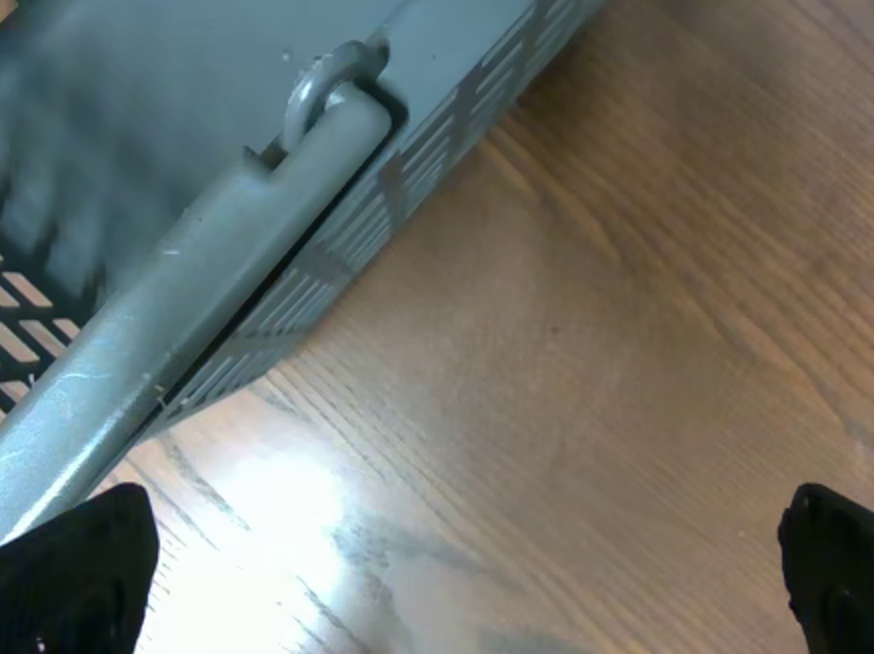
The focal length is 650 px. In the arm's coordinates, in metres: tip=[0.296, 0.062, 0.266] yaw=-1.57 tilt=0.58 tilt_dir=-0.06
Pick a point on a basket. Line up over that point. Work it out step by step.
Basket: at (51, 157)
Going straight down, the gripper lands at: (438, 414)
Offset right in the image ~ -0.215 m
Offset up in the image ~ 0.138 m
Image right, in the arm's axes = (cos(yaw), sin(yaw)) = (cos(-1.57), sin(-1.57)) = (0.001, -1.000)
Image up, in the arm's axes = (-sin(yaw), cos(yaw)) = (1.000, 0.001)
Move = offset right * image right + offset up * image up = -0.215 * (0.001, -1.000) + 0.138 * (1.000, 0.001) = (0.138, 0.215) m
Target = tip + move = (0.296, 0.062) + (0.138, 0.215) = (0.434, 0.277) m
Distance to move = sqrt(0.138**2 + 0.215**2) = 0.255 m
Lined up to begin with (within 0.02 m)? 0.255 >= 0.02, so no
